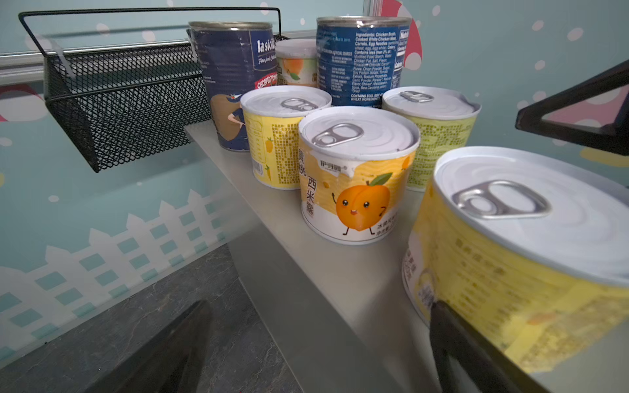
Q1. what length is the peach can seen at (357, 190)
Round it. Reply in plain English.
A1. The longest side of the peach can seen at (357, 190) is approximately 4 inches.

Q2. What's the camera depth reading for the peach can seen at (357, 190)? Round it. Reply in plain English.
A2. The camera sees the peach can seen at (357, 190) at a depth of 5 inches.

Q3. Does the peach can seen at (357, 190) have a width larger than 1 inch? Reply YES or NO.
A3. YES

